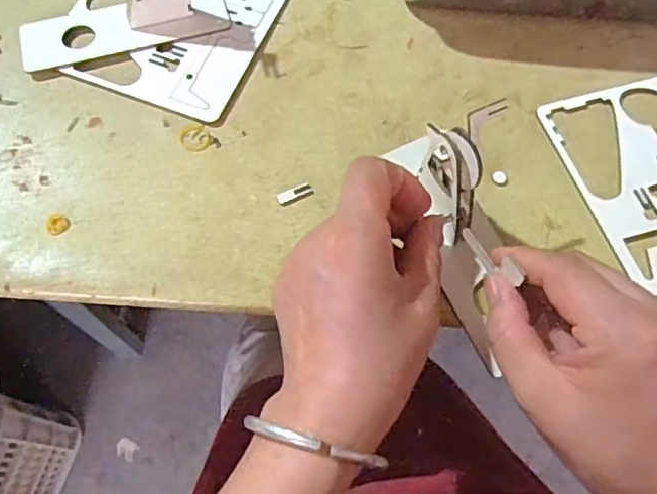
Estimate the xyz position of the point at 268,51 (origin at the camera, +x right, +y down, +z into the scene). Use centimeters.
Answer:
(-4.3, -14.0, 41.6)

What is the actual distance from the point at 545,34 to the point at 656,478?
30.7 centimetres

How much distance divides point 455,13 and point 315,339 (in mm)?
290

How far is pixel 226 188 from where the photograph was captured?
37.2 cm

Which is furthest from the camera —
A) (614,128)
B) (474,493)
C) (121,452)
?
(121,452)

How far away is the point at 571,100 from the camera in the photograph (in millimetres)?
409

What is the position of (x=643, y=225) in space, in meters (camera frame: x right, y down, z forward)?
(0.192, -0.014, 0.371)

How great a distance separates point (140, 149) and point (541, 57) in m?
0.292

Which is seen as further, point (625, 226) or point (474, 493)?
point (474, 493)

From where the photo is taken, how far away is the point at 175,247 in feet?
1.159

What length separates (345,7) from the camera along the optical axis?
440 mm

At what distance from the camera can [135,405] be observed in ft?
3.362

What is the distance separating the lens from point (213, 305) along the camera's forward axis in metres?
0.341

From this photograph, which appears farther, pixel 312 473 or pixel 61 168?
pixel 61 168

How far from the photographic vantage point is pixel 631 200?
0.380 meters

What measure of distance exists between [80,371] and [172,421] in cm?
18.9

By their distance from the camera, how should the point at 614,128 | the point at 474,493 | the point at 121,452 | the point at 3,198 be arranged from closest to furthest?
the point at 3,198
the point at 614,128
the point at 474,493
the point at 121,452

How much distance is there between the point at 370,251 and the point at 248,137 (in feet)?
0.535

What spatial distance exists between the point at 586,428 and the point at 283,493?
0.136 meters

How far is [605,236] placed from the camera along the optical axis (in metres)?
0.369

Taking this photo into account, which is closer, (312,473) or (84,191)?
(312,473)

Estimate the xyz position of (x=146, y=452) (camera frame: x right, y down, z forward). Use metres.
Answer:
(-0.314, 0.353, 1.010)

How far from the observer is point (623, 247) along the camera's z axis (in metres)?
0.365
